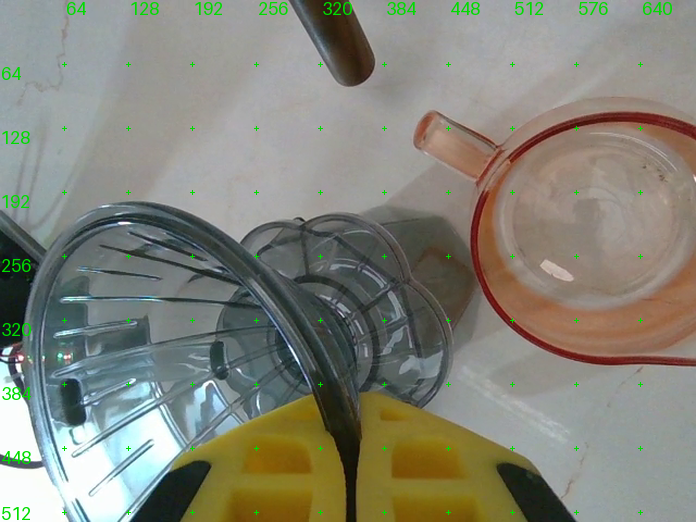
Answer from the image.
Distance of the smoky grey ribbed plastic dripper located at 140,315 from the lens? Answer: 13.9 centimeters
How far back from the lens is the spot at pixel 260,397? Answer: 15.2 centimeters
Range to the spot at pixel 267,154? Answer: 27.3 centimeters
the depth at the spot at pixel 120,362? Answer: 13.9 centimeters
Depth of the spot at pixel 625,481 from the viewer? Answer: 20.9 centimeters
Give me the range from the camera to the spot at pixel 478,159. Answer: 15.1 centimeters
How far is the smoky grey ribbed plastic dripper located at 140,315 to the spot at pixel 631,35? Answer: 22.3 centimeters
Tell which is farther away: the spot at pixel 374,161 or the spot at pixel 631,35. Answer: the spot at pixel 374,161
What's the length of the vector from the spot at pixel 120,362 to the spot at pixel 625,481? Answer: 23.6 centimeters
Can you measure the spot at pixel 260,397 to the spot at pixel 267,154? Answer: 17.0 centimeters
